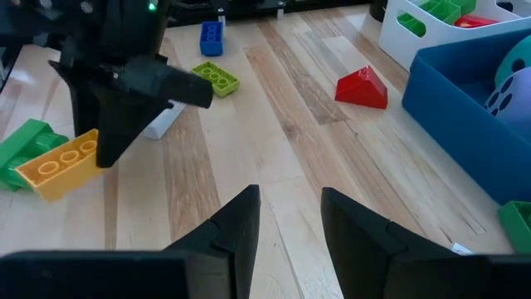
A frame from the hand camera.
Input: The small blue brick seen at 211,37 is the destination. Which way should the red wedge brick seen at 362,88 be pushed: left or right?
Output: left
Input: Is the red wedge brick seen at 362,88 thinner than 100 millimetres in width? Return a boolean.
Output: True
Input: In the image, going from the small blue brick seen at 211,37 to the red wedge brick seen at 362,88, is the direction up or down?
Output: down
